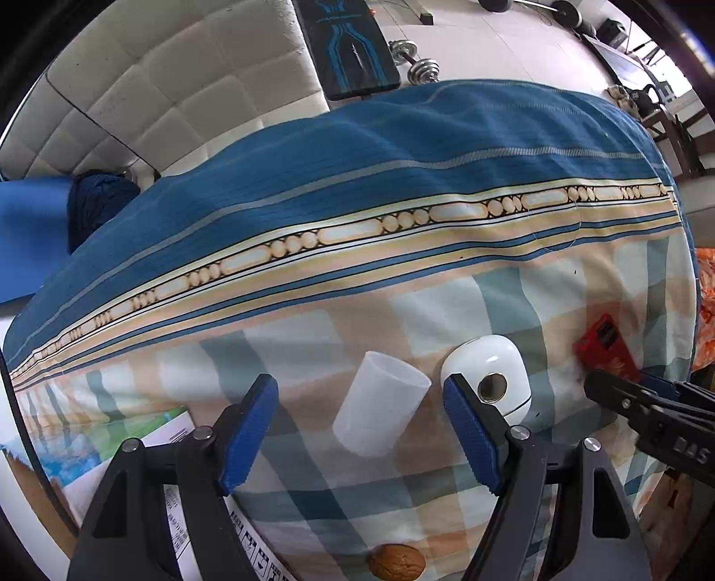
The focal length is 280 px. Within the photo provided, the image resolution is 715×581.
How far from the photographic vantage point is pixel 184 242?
0.413 ft

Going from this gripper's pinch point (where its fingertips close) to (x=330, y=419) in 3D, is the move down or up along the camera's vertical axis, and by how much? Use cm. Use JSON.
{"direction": "down", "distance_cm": 2.6}

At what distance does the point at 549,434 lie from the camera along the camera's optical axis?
0.132m

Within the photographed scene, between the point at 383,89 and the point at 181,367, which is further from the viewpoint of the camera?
the point at 383,89

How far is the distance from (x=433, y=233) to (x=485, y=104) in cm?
8.8

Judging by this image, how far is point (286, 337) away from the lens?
0.431ft

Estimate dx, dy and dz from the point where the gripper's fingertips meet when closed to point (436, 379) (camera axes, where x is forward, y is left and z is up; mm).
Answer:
(1, -39, -4)

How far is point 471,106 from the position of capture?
11.3cm

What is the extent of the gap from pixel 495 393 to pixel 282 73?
21.63 inches

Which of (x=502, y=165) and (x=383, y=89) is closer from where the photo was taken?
(x=502, y=165)

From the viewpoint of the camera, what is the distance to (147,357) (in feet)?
0.437

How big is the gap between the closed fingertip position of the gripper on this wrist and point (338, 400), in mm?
18

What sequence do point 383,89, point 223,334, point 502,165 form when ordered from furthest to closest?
point 383,89, point 223,334, point 502,165

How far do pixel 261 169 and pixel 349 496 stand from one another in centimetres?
19.3

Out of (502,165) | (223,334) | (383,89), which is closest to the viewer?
(502,165)

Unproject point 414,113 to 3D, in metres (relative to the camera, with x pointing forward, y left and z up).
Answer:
(0.117, -0.029, 0.100)

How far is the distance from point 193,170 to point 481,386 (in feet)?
0.656

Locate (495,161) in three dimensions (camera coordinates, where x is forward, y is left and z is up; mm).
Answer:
(111, -68, 71)

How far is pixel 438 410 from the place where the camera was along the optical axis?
133 mm

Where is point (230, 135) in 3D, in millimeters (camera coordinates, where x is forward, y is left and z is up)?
(441, 266, 347)

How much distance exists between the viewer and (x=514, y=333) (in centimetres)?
12.7

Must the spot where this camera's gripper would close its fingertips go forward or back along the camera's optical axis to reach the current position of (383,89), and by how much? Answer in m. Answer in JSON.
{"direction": "forward", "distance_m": 0.637}

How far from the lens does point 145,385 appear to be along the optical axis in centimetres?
13.5

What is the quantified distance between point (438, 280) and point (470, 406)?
2.43 inches

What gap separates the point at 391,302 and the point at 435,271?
25mm

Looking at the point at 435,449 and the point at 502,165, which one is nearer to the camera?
the point at 502,165

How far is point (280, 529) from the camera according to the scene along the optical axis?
0.462 feet
